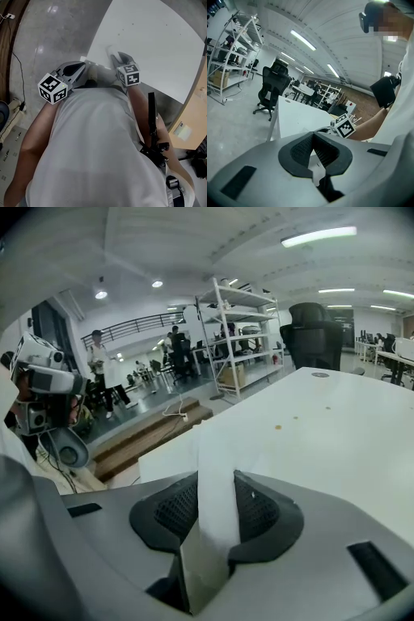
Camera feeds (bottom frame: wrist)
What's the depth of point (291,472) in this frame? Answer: 0.10 metres
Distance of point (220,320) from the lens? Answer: 1.66 metres
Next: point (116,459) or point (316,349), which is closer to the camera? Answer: point (316,349)
